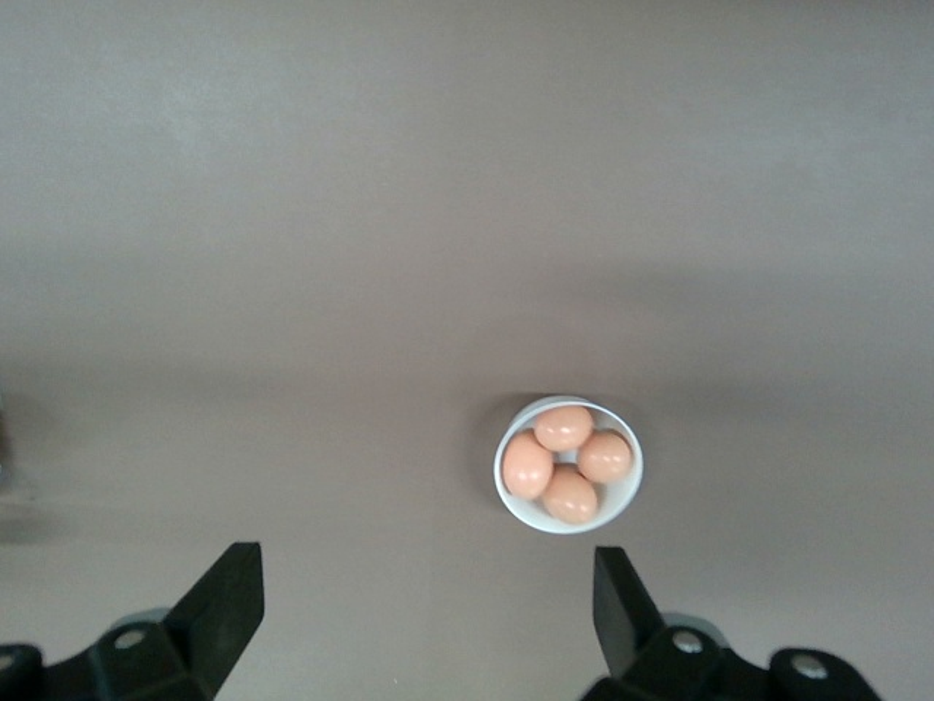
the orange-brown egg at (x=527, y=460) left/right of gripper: right
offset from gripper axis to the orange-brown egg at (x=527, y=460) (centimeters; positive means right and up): [6.1, -6.5]
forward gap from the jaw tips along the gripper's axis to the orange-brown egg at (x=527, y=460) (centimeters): 29.8
